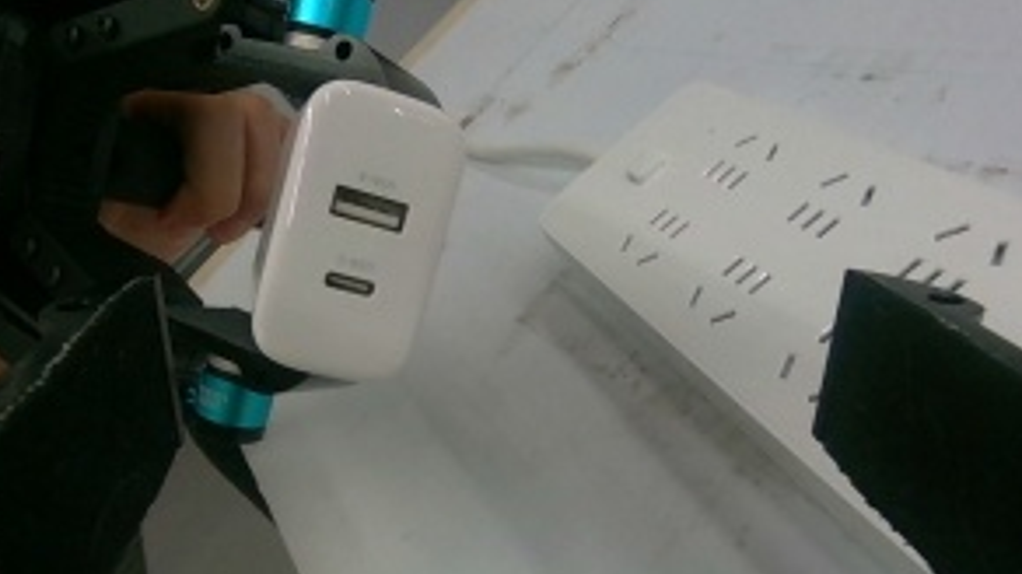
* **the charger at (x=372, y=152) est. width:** 1 inch
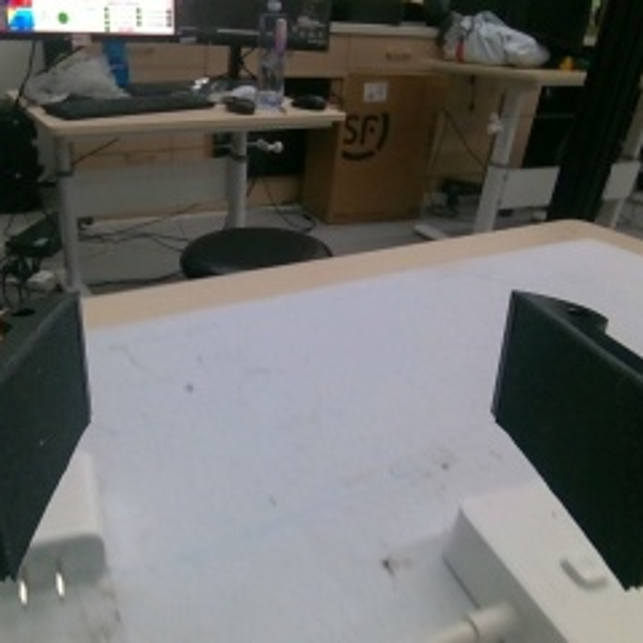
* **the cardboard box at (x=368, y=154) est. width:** 23 inches
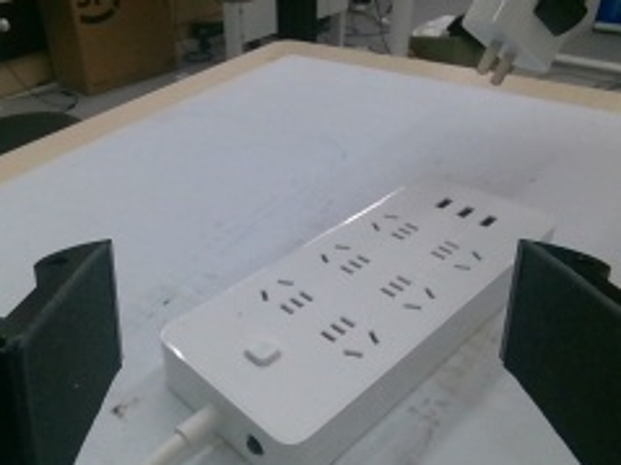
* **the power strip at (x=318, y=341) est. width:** 4 inches
